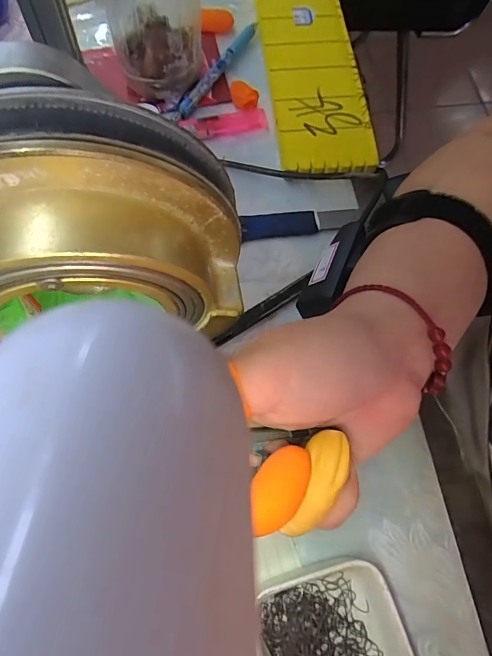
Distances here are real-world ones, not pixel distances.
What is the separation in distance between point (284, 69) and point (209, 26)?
3.97 inches

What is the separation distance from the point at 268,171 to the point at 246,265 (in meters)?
0.09

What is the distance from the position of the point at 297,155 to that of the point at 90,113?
27.3 cm

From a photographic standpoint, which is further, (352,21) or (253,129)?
(352,21)

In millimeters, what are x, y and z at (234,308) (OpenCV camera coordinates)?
(-7, -7, 154)

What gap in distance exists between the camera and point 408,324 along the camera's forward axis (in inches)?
6.34

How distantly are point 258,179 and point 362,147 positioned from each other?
0.298ft

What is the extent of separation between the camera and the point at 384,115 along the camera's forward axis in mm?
1251

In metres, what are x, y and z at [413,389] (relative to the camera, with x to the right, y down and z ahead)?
(0.063, 0.025, 0.164)

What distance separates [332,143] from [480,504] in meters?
0.29

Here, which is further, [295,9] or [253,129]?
[295,9]

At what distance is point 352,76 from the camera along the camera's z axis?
0.38 meters

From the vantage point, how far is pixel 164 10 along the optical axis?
0.34 metres

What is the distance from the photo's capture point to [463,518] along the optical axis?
272 millimetres

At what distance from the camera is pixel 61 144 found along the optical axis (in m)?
0.09

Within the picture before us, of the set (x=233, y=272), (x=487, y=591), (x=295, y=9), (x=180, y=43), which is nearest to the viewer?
(x=233, y=272)

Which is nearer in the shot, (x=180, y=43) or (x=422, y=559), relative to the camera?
(x=422, y=559)

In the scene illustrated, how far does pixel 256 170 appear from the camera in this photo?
1.129 ft

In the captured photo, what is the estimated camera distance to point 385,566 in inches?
10.14

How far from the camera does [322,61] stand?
0.38m

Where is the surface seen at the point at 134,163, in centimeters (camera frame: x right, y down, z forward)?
(-3.0, -4.2, 9.8)

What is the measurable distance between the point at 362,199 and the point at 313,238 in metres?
0.06

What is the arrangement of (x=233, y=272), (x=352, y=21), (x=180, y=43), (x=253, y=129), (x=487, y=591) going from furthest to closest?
(x=352, y=21), (x=253, y=129), (x=180, y=43), (x=487, y=591), (x=233, y=272)
